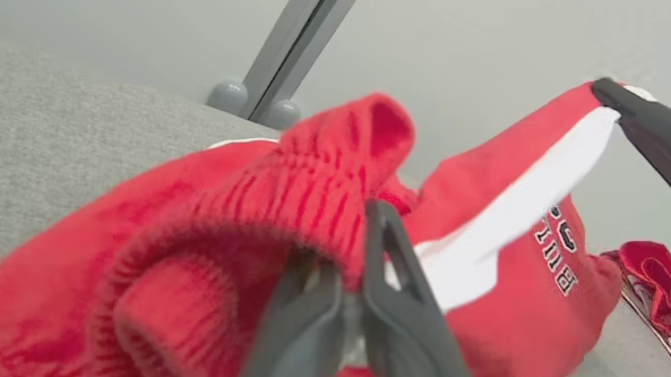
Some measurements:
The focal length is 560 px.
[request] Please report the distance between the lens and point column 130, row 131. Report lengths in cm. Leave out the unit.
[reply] 27.1
